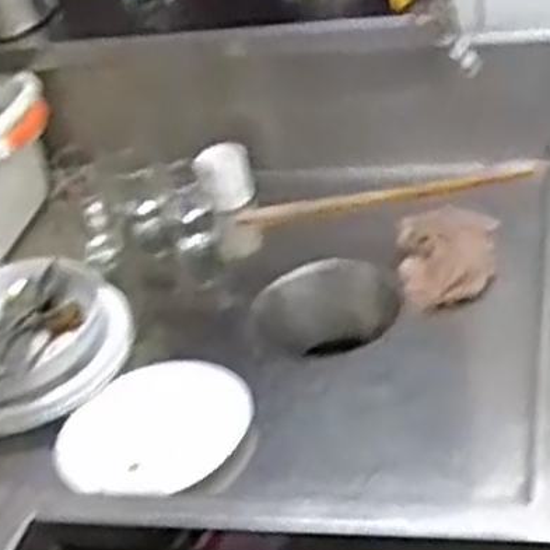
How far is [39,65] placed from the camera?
1.479 meters

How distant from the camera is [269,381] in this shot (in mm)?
1100

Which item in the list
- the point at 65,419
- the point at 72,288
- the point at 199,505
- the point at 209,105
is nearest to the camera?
the point at 199,505

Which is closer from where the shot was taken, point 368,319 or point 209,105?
point 368,319

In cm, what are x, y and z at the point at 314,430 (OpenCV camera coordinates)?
(3.9, 15.7, 102.1)

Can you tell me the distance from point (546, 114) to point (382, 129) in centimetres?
22.8

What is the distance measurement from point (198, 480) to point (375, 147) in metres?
0.620

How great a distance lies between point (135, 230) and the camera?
1422 mm

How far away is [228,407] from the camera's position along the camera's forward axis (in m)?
1.058

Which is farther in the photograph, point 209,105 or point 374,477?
point 209,105

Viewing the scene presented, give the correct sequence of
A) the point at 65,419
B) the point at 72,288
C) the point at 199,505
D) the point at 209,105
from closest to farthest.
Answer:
the point at 199,505
the point at 65,419
the point at 72,288
the point at 209,105

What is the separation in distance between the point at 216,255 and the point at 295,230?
0.124m

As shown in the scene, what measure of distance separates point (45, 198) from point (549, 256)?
0.721 m

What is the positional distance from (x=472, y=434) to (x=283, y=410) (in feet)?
0.655

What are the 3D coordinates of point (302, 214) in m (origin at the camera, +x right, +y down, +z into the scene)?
(0.040, -0.084, 1.434)

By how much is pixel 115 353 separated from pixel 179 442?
160mm

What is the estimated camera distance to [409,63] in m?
1.359

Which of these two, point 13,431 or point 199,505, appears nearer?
point 199,505

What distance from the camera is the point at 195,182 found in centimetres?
135.6

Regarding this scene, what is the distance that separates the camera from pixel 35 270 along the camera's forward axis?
124.2cm

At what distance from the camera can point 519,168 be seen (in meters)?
1.358

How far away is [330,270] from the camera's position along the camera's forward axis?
1271 mm

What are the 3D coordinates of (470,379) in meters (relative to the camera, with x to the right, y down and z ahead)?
(0.216, 0.116, 1.101)
